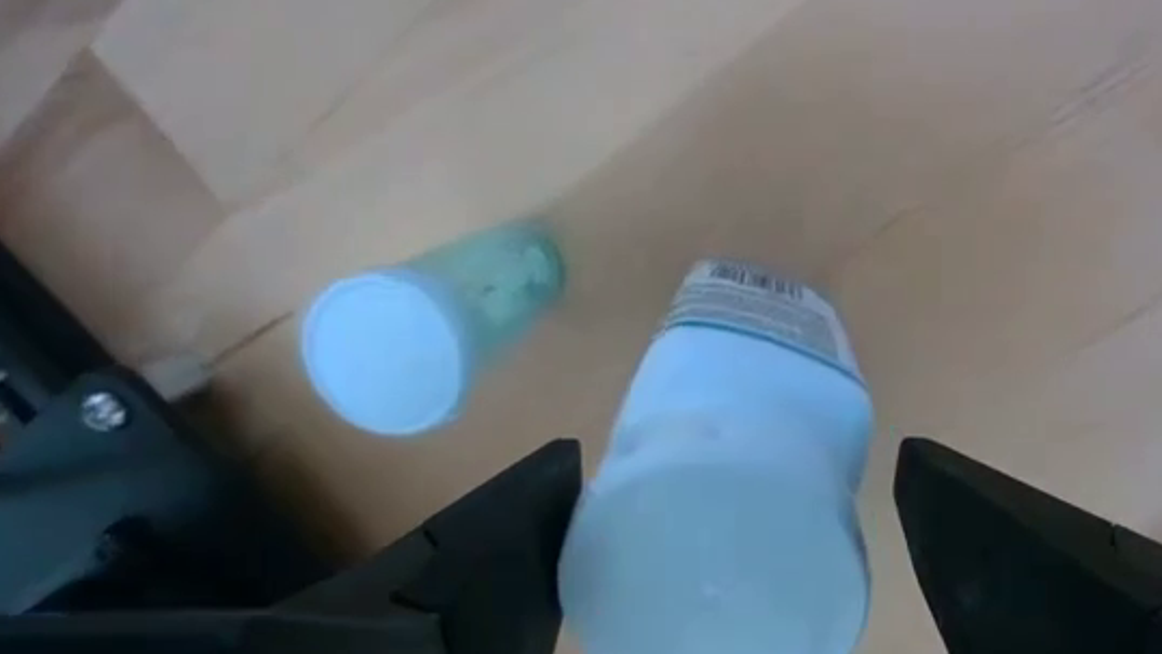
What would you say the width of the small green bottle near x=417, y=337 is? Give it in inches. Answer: 1.0 inches.
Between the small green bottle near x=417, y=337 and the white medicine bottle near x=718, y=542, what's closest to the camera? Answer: The white medicine bottle.
